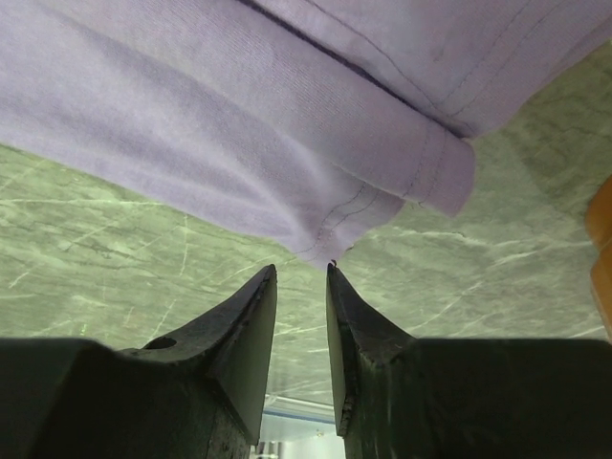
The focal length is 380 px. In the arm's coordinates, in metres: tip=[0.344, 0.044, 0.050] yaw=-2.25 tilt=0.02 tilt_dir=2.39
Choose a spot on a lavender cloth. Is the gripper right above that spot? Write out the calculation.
Lavender cloth: pixel (196, 104)
Going straight down, the gripper lands at: (302, 219)
Gap right in the image ≈ -0.035 m
Gap up in the image ≈ 0.055 m
Image right, in the arm's axes = (cos(yaw), sin(yaw)) = (cos(-2.25), sin(-2.25)) = (-0.628, -0.778)
Image up, in the arm's axes = (-sin(yaw), cos(yaw)) = (0.778, -0.628)
Move = gap right × image right + gap up × image up = -0.035 × (-0.628, -0.778) + 0.055 × (0.778, -0.628) = (0.065, -0.007) m
Goal = tip + move = (0.344, 0.044) + (0.065, -0.007) = (0.409, 0.037) m
Distance to move = √(0.065² + (-0.007)²) = 0.065 m
Lined up (within 0.02 m)? 0.065 ≥ 0.02, so no
